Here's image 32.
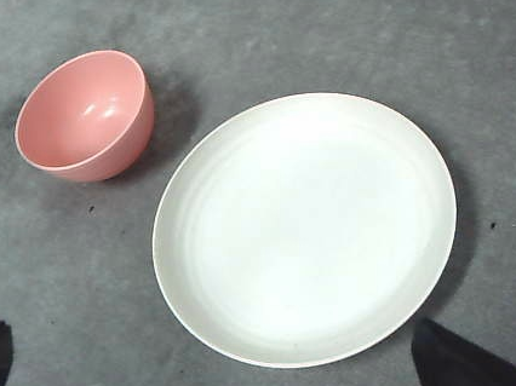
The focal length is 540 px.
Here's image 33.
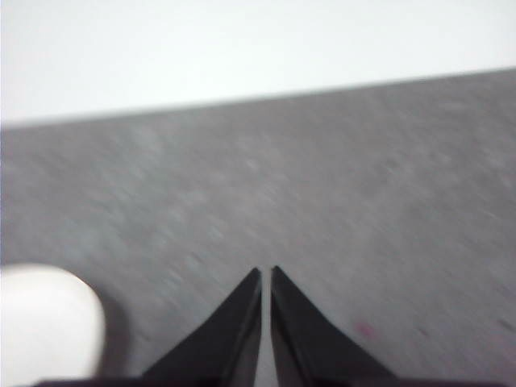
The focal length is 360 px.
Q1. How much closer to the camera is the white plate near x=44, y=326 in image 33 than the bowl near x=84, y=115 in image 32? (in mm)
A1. 215 millimeters

